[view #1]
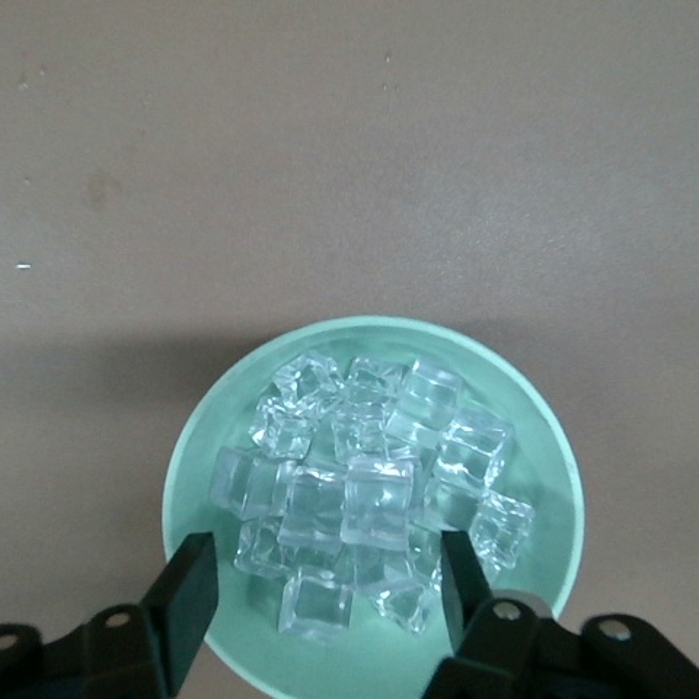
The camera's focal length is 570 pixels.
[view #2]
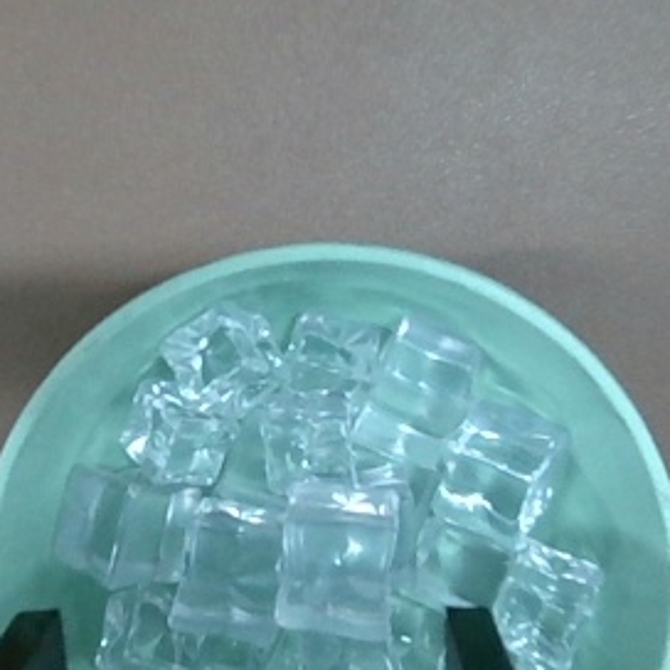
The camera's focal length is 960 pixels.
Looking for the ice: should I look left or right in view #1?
right

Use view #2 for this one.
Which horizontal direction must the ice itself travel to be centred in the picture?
left

